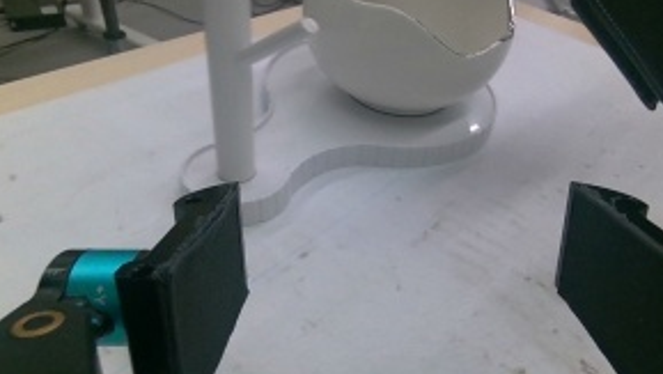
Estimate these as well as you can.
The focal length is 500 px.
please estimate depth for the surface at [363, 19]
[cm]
27.1 centimeters

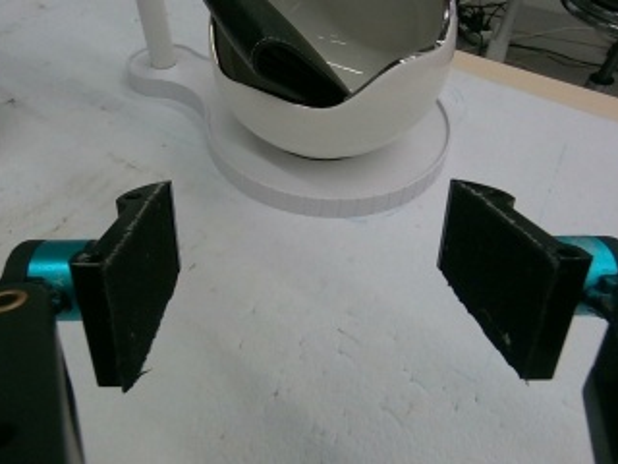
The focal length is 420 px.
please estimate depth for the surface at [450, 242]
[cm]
11.4 centimeters

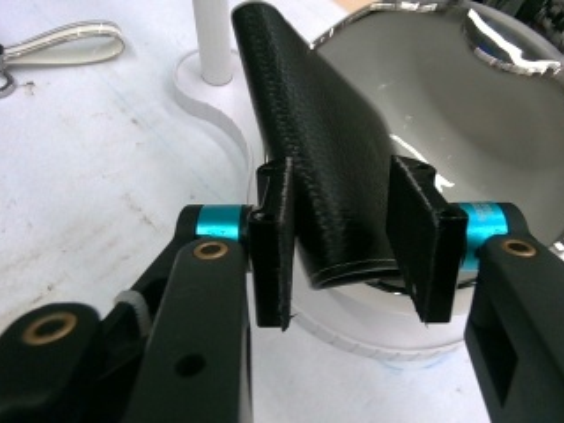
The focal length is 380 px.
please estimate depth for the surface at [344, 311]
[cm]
18.6 centimeters

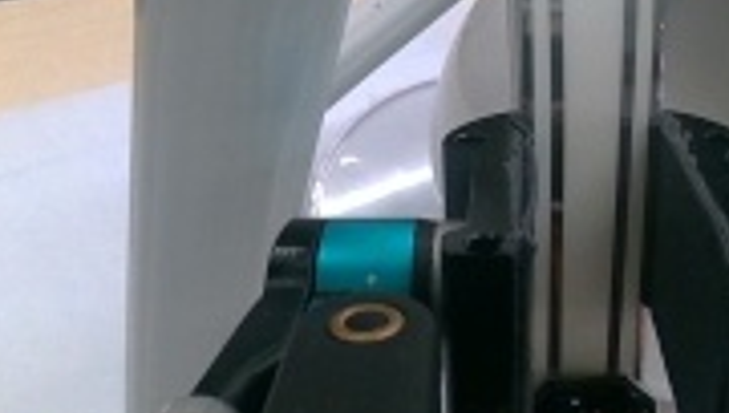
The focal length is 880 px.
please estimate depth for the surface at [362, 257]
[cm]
8.8 centimeters

